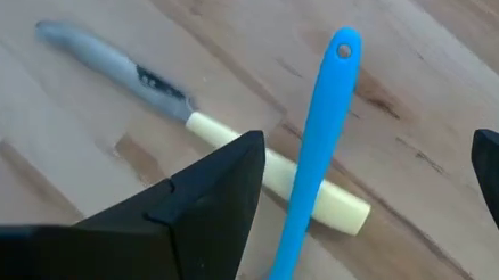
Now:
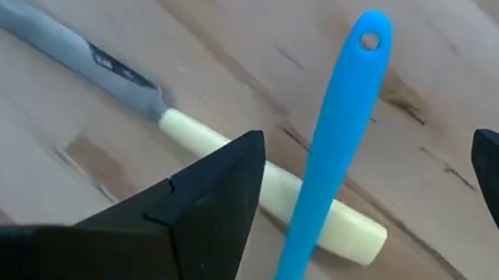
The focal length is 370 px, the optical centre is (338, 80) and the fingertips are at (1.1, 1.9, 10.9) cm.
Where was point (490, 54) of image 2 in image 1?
[449, 58]
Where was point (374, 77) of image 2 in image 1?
[349, 80]
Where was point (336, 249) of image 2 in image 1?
[329, 222]
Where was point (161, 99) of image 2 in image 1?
[188, 104]
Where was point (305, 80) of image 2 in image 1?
[299, 84]
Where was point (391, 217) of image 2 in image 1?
[372, 195]
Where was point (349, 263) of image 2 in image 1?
[339, 234]
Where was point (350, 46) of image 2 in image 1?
[329, 55]
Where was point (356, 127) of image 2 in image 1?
[337, 123]
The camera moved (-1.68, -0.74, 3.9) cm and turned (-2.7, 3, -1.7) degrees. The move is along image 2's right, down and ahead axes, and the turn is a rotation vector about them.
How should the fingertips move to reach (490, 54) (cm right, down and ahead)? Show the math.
Match in image 1: (449, 58)
Lens distortion: small
With the camera's turn undone = (449, 58) rotated by (2.7, -3, 1.7) degrees = (429, 44)
Disparity in x = 429 − 490 = -61 px
Pixels from centre = 429 − 338 = 91 px
Depth = (focal length × move right − pixels from centre × move ahead) / disparity = (370 × (-1.68) − 91 × 3.9) / (-61) = (-621.6 − 354.9) / (-61) = -976.5 / (-61) = 16.0 cm
Right of the camera = (x − centre x) × depth / focal length = (490 − 338) × 16.0 / 370 = 6.6 cm
Down from the camera = (y − centre y) × depth / focal length = (54 − 80) × 16.0 / 370 = -1.1 cm
Offset = (right, down, depth) − fingertips = (6.6, -1.1, 16.0) − (1.1, 1.9, 10.9) = (5.5, -3.0, 5.1) cm
Would closing now pinch that exact spot? no
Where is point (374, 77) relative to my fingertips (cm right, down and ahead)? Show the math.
Match in image 1: (349, 80)
Lens distortion: small
With the camera's turn undone = (349, 80) rotated by (2.7, -3, 1.7) degrees = (330, 63)
Disparity in x = 330 − 374 = -44 px
Pixels from centre = 330 − 338 = -8 px
Depth = (focal length × move right − pixels from centre × move ahead) / disparity = (370 × (-1.68) − (-8) × 3.9) / (-44) = (-621.6 − (-31.2)) / (-44) = -590.4 / (-44) = 13.4 cm
Right of the camera = (x − centre x) × depth / focal length = (374 − 338) × 13.4 / 370 = 1.3 cm
Down from the camera = (y − centre y) × depth / focal length = (77 − 80) × 13.4 / 370 = -0.1 cm
Offset = (right, down, depth) − fingertips = (1.3, -0.1, 13.4) − (1.1, 1.9, 10.9) = (0.2, -2.0, 2.5) cm
Would closing now pinch that exact spot? no
